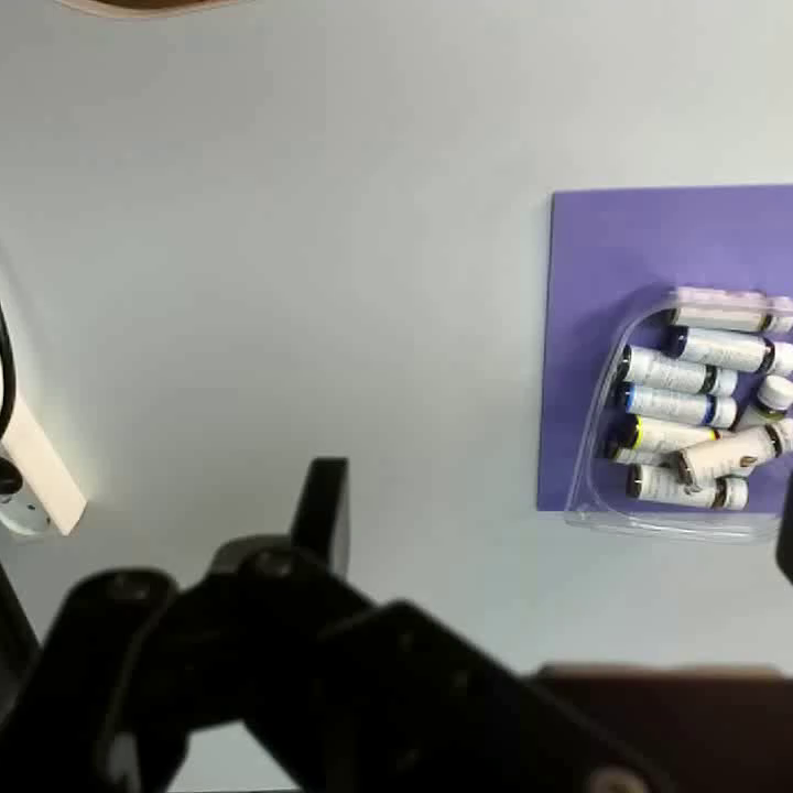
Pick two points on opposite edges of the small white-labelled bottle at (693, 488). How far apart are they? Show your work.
Physical span: about 8.2 cm
Endpoints: (627, 480), (746, 495)
Apparent span = sqrt((746 - 627)^2 + (495 - 480)^2) = 120 px
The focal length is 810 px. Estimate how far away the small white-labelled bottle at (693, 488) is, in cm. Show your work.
Depth = focal length * physical span / apparent span = 810 * 8.2 / 120 = 55.3 cm
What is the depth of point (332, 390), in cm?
57.9
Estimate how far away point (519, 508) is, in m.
0.630
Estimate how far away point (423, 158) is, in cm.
47.9
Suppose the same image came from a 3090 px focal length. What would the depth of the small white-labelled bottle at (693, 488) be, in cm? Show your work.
Depth = focal length * physical span / apparent span = 3090 * 8.2 / 120 = 211.1 cm
